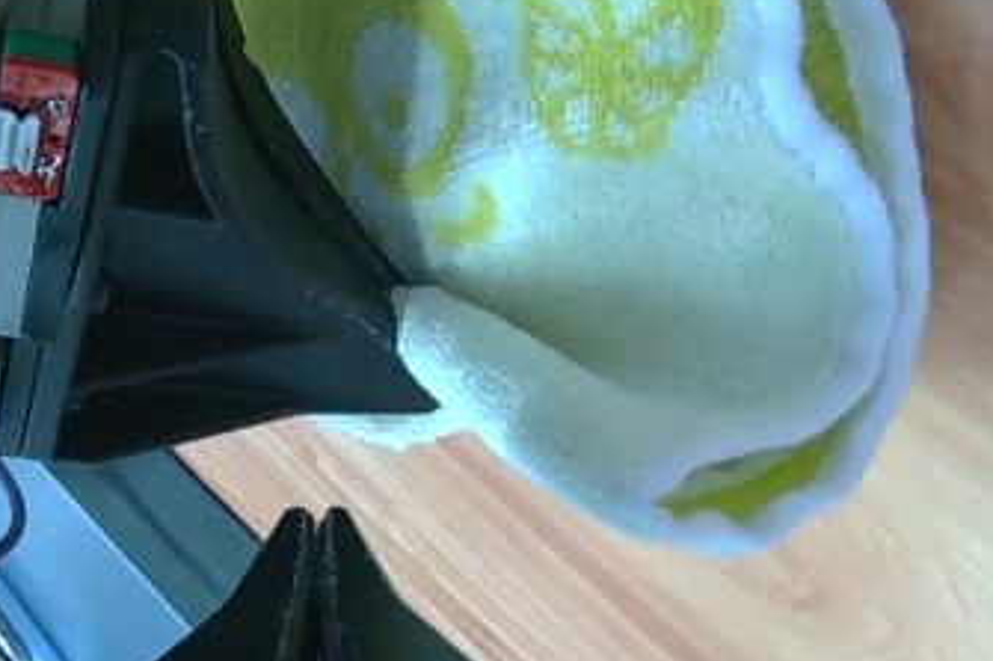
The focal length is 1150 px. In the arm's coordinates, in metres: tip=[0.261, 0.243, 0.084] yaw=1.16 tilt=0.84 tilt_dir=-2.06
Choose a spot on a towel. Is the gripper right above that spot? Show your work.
Towel: pixel (561, 7)
Going straight down, the gripper lands at: (592, 336)
Error right in the image ≈ -0.015 m
Error up in the image ≈ 0.048 m
Image right, in the arm's axes = (cos(yaw), sin(yaw)) = (cos(1.16), sin(1.16)) = (0.399, 0.917)
Image up, in the arm's axes = (-sin(yaw), cos(yaw)) = (-0.917, 0.399)
Move = error right · image right + error up · image up = -0.015 · (0.399, 0.917) + 0.048 · (-0.917, 0.399) = (-0.050, 0.005) m
Target = tip + move = (0.261, 0.243) + (-0.050, 0.005) = (0.211, 0.248) m
Length of the move = √((-0.050)² + 0.005²) = 0.050 m
Lined up (within 0.02 m)? 0.050 ≥ 0.02, so no
